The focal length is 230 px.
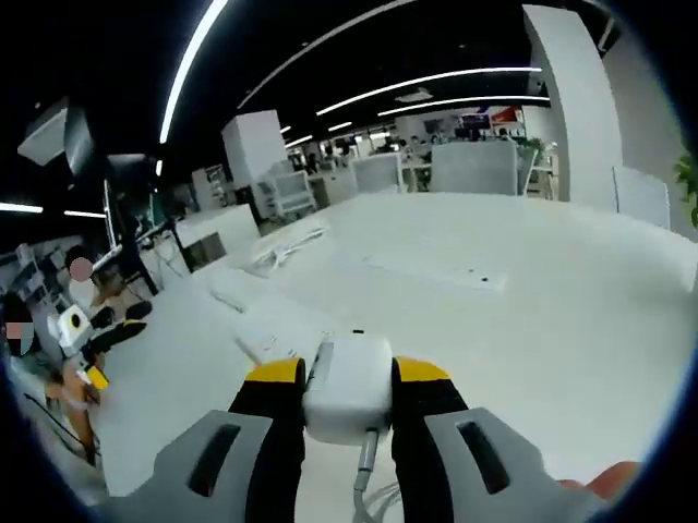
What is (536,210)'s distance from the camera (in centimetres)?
50.6

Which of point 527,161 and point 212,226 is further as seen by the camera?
point 212,226

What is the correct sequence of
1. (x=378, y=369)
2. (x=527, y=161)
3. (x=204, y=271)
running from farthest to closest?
(x=527, y=161)
(x=204, y=271)
(x=378, y=369)

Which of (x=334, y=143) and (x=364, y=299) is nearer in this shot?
(x=364, y=299)

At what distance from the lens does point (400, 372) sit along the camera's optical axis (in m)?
0.09

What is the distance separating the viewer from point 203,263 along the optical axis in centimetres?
214.8

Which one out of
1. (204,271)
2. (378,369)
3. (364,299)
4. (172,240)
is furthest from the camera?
(172,240)

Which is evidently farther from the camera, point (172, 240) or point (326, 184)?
point (326, 184)

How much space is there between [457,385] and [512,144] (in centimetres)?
98.2

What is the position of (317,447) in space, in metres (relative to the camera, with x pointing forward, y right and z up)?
(0.146, -0.025, -0.156)

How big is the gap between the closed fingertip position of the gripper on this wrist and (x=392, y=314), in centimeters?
16.1

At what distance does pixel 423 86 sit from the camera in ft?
10.93

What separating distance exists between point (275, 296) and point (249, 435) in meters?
0.34

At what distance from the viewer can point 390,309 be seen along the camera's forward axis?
290mm

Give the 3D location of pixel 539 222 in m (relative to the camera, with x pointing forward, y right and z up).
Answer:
(0.428, 0.483, 0.098)

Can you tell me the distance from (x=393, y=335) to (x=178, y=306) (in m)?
0.47

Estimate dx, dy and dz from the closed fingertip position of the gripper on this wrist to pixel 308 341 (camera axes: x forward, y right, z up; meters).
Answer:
(0.097, -0.052, -0.027)

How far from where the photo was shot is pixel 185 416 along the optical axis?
0.17 meters

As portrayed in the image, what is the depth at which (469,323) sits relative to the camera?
0.765ft

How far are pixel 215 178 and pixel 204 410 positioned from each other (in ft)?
19.93

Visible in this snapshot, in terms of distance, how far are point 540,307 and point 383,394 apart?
0.872 feet

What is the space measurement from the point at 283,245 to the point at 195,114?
14.960ft

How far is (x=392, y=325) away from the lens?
264mm

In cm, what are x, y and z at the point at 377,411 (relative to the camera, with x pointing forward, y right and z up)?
(7.2, 1.1, -5.6)

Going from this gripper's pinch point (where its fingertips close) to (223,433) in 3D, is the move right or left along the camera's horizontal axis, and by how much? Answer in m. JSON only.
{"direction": "left", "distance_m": 0.051}

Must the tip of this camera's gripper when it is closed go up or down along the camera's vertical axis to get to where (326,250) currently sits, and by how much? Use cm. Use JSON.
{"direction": "up", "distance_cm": 8.2}

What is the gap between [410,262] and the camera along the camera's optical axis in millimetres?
394
